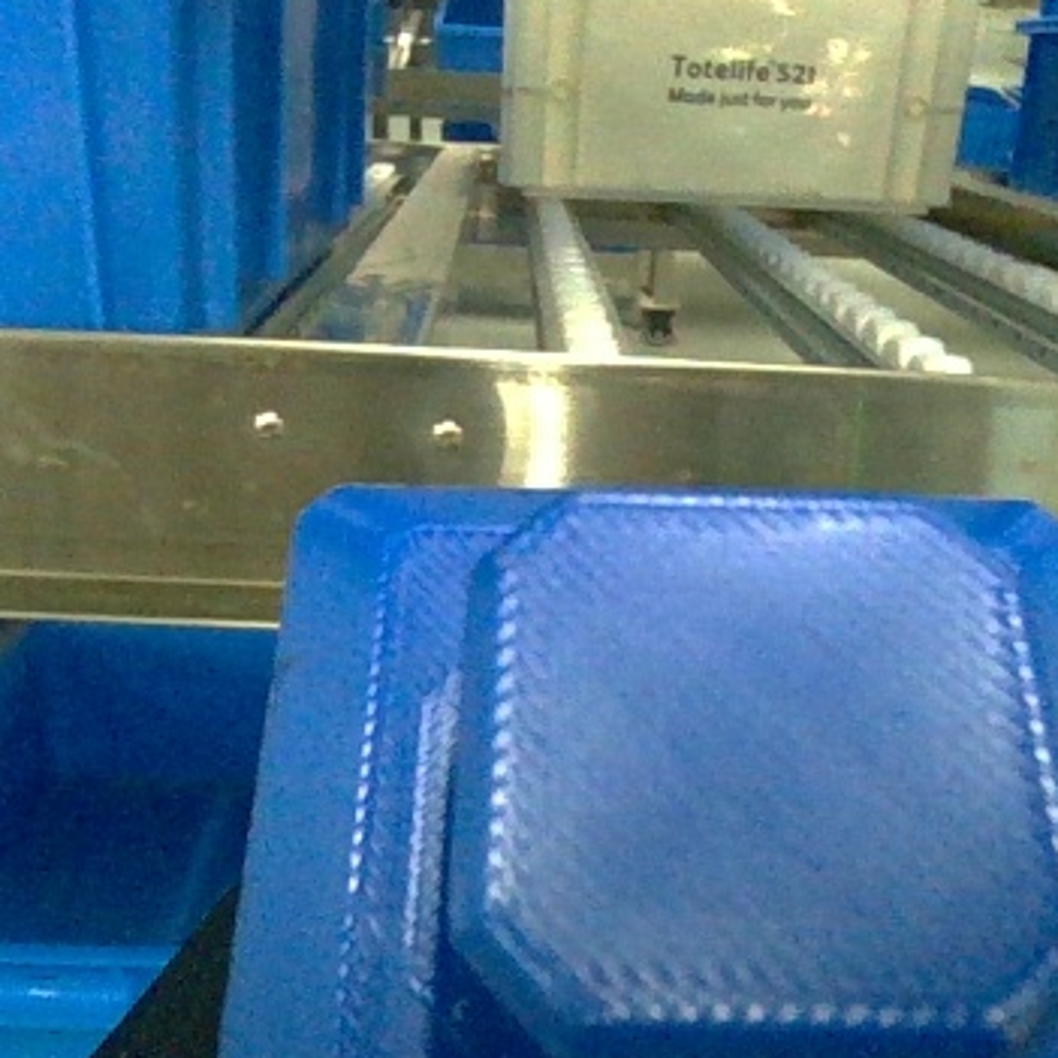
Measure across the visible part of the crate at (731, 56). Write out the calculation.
Actual size ≈ 37.7 cm
Opposite edges: (507, 46), (968, 68)
Size in the image = √((968 - 507)² + (68 - 46)²) = 462 px
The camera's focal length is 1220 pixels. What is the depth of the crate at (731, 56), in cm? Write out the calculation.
Depth = focal length · actual size / size in the image = 1220 · 37.7 / 462 = 99.6 cm
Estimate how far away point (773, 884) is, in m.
0.06
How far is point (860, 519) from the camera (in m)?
0.07
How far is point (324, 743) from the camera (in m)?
0.07
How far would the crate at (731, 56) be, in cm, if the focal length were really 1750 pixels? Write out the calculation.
Depth = focal length · actual size / size in the image = 1750 · 37.7 / 462 = 142.8 cm
